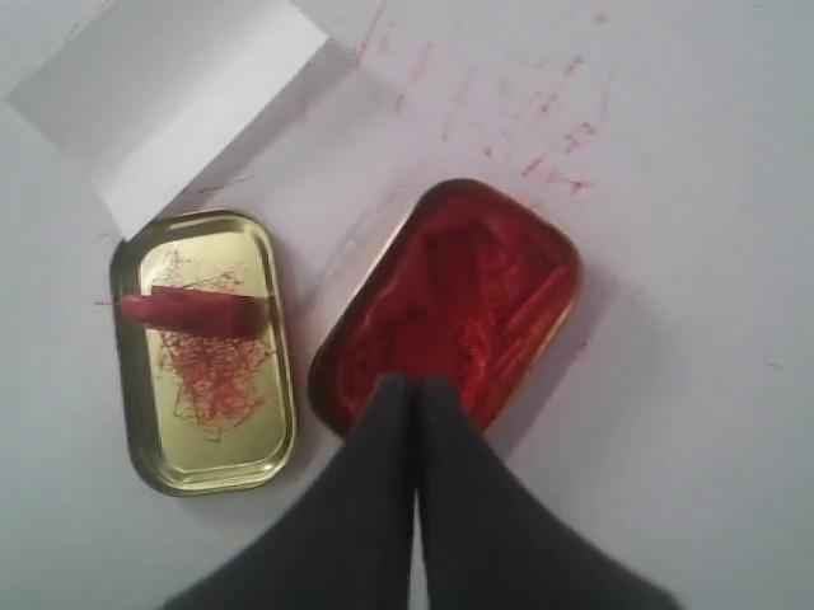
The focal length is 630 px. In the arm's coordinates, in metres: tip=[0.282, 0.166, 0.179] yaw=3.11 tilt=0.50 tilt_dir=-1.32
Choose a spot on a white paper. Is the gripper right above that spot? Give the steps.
White paper: pixel (154, 89)
Spot straight below the gripper: (458, 395)
Error right in the picture ~ -0.163 m
Error up in the picture ~ 0.158 m
Picture right, in the arm's axes = (cos(yaw), sin(yaw)) = (cos(3.11), sin(3.11)) = (-1.000, 0.032)
Picture up, in the arm's axes = (-sin(yaw), cos(yaw)) = (-0.032, -1.000)
Move = error right * picture right + error up * picture up = -0.163 * (-1.000, 0.032) + 0.158 * (-0.032, -1.000) = (0.158, -0.163) m
Goal = tip + move = (0.282, 0.166) + (0.158, -0.163) = (0.440, 0.003) m
Distance to move = sqrt(0.158**2 + (-0.163)**2) = 0.227 m
Lined up (within 0.02 m)? 0.227 >= 0.02, so no
